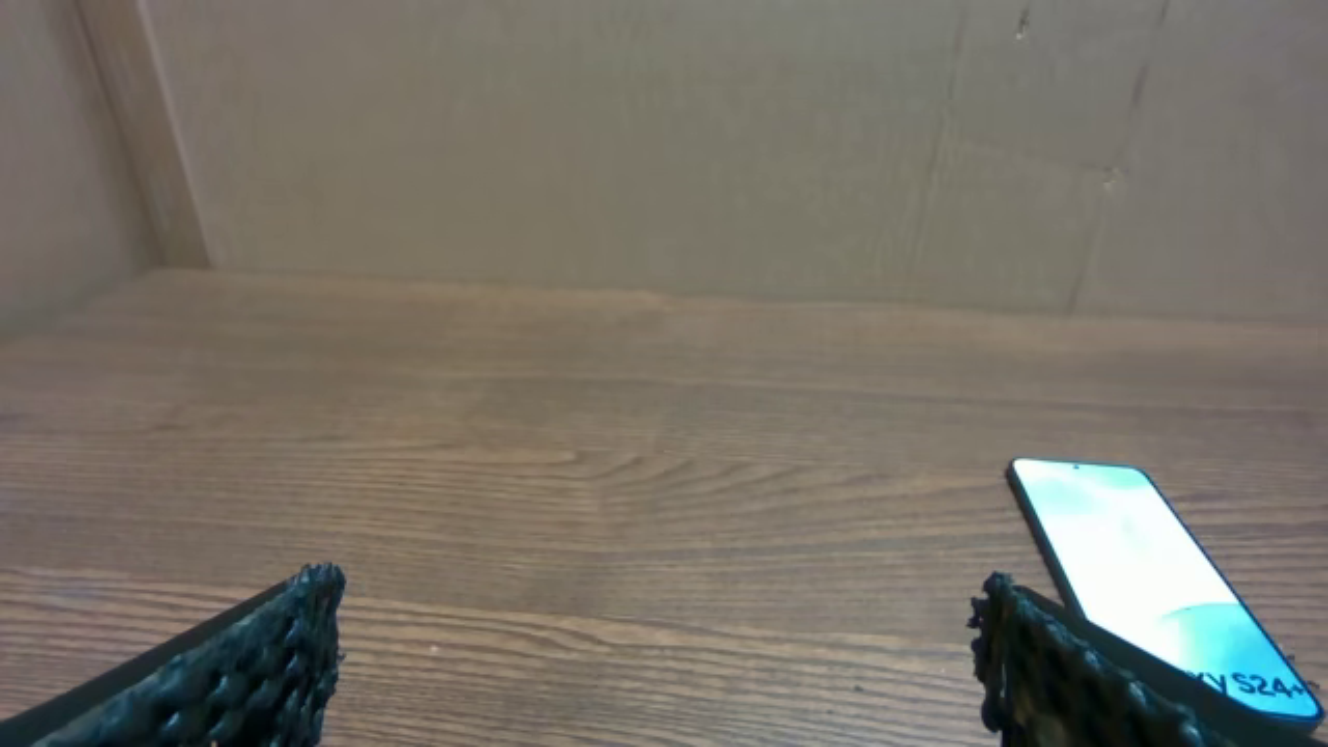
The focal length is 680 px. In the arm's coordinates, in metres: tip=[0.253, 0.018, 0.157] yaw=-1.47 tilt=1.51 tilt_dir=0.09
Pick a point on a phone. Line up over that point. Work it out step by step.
Phone: pixel (1142, 582)
Going straight down, the gripper lands: below the image
Error right in the image ≈ 0.228 m
Error up in the image ≈ 0.157 m
Image right, in the arm's axes = (cos(yaw), sin(yaw)) = (cos(-1.47), sin(-1.47)) = (0.101, -0.995)
Image up, in the arm's axes = (-sin(yaw), cos(yaw)) = (0.995, 0.101)
Move = error right × image right + error up × image up = 0.228 × (0.101, -0.995) + 0.157 × (0.995, 0.101) = (0.179, -0.211) m
New position = tip + move = (0.253, 0.018) + (0.179, -0.211) = (0.432, -0.193) m
Length of the move = √(0.179² + (-0.211)²) = 0.277 m
Lined up already (within 0.02 m)? 0.277 ≥ 0.02, so no
